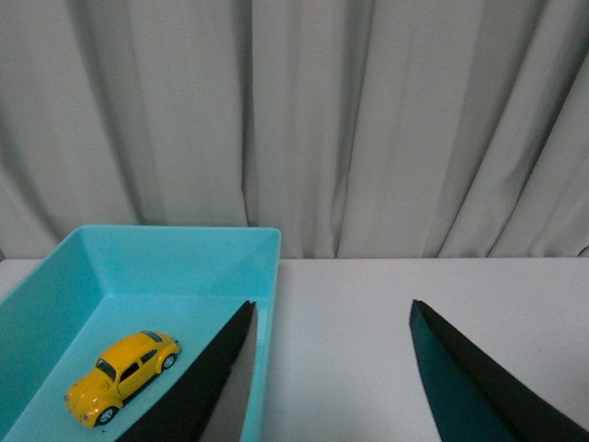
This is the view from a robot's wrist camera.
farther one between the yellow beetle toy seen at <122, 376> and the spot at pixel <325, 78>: the spot at pixel <325, 78>
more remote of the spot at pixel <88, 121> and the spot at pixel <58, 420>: the spot at pixel <88, 121>
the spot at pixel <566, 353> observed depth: 15.9 inches
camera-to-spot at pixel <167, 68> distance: 15.1 inches
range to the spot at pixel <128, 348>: 13.5 inches
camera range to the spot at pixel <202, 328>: 16.6 inches
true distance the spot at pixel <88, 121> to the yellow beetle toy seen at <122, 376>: 10.9 inches
